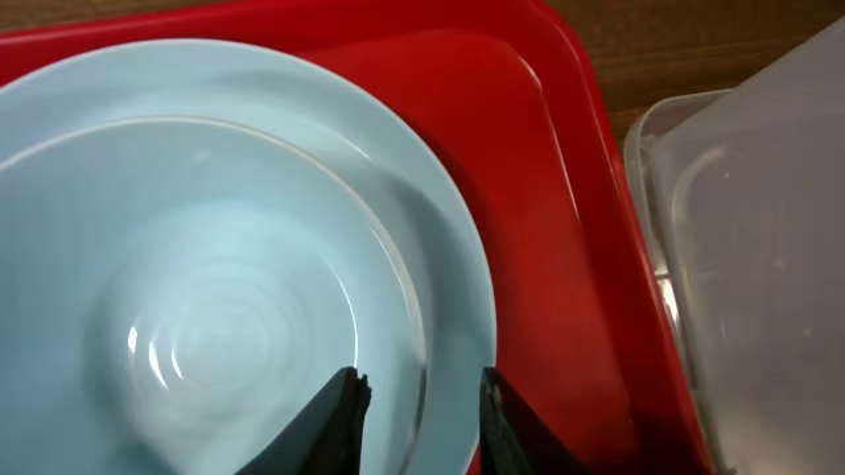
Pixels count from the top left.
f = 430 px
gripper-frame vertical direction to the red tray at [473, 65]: up
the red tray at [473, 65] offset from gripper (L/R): right: 0.021 metres
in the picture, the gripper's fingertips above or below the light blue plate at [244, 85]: below
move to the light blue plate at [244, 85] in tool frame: left: 0.062 metres, then up: 0.055 metres, then forward: 0.088 metres
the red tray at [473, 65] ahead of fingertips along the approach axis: 0.118 metres
